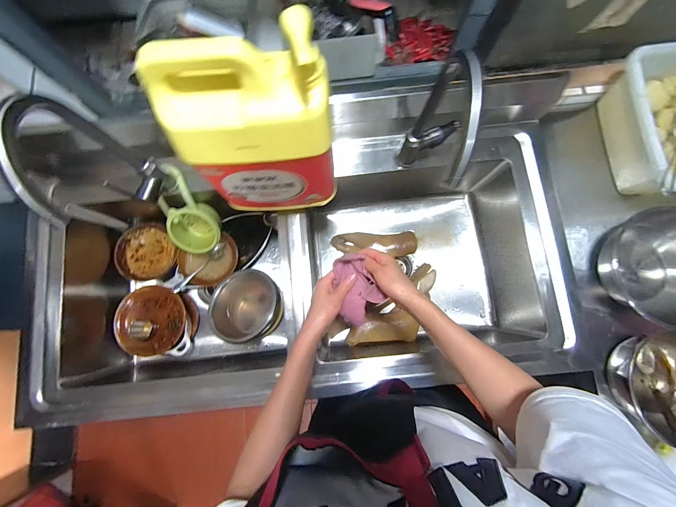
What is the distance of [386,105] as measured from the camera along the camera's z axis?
0.641 metres

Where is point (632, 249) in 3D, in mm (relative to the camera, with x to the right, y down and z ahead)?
(658, -9, 653)

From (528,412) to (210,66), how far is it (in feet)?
1.719

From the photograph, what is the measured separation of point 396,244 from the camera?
2.872 ft

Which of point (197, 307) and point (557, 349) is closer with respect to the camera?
point (557, 349)

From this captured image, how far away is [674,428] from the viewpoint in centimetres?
51.9

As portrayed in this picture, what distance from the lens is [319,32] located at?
625mm

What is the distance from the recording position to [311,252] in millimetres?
868

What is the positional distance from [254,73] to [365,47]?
1.167ft

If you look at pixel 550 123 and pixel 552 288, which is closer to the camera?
pixel 552 288

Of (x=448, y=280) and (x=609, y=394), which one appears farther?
(x=448, y=280)

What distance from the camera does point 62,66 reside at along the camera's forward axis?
57.1cm

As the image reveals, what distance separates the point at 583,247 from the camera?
0.650 metres

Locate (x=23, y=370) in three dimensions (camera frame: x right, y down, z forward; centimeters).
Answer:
(-66.4, 24.8, 61.8)

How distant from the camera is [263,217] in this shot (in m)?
0.871

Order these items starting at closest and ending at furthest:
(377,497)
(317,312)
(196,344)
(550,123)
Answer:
(377,497)
(317,312)
(550,123)
(196,344)

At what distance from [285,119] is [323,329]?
32.1 cm

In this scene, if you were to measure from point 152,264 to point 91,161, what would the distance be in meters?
0.303

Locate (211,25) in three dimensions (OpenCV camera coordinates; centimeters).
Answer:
(-23.6, -42.5, 54.6)

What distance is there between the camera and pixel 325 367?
61.9cm

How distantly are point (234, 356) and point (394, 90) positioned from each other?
0.797 metres

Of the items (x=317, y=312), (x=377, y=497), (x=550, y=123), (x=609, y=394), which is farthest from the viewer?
(x=550, y=123)

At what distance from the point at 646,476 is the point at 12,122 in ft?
2.292
